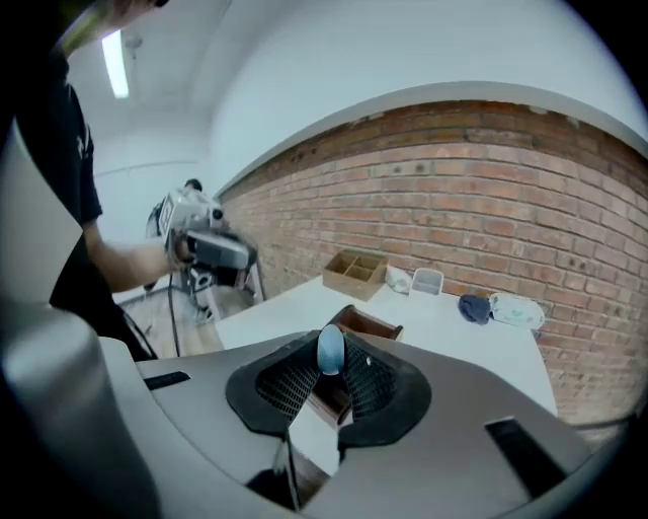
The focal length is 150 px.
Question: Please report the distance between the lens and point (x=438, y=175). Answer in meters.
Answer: about 0.406 m

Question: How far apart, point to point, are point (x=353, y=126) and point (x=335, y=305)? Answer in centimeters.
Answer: about 73.4 cm

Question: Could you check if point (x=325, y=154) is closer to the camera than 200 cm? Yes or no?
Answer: yes

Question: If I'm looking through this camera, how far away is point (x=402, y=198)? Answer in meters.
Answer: about 0.511 m

